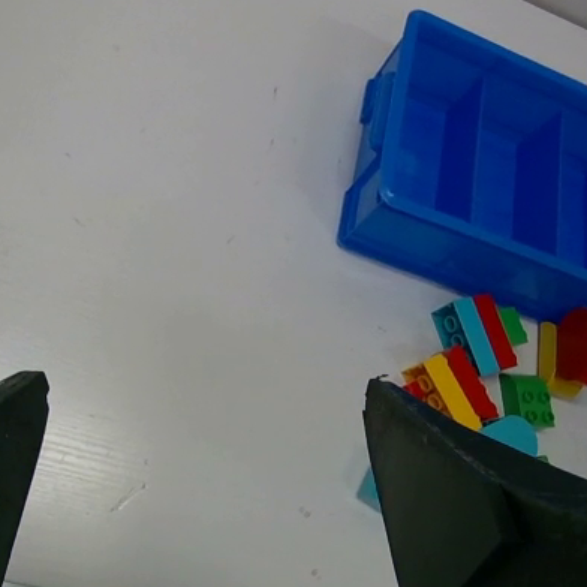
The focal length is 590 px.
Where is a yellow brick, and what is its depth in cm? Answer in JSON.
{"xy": [560, 387], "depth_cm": 49.3}
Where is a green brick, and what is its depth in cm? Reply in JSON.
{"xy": [527, 400], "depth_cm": 47.1}
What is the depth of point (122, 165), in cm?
45.9
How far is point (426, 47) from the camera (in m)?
0.513
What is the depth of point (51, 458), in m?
0.380
